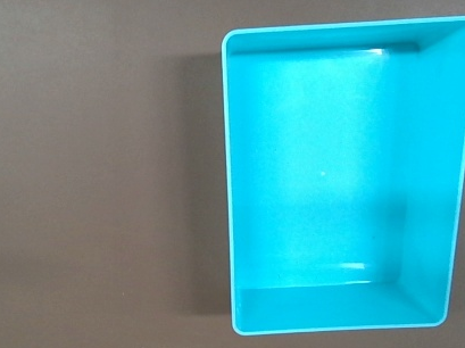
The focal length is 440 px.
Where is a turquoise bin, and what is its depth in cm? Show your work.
Location: (428, 172)
Edge pixels: (350, 22), (362, 329)
Apparent span = √((362 - 350)² + (329 - 22)²) = 307 px
Physical span ≈ 32.3 cm
Distance = focal length · physical span / apparent span = 440 · 32.3 / 307 = 46.3 cm
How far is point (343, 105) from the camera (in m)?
0.526
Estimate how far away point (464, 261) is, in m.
0.581
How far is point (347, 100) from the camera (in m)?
0.525
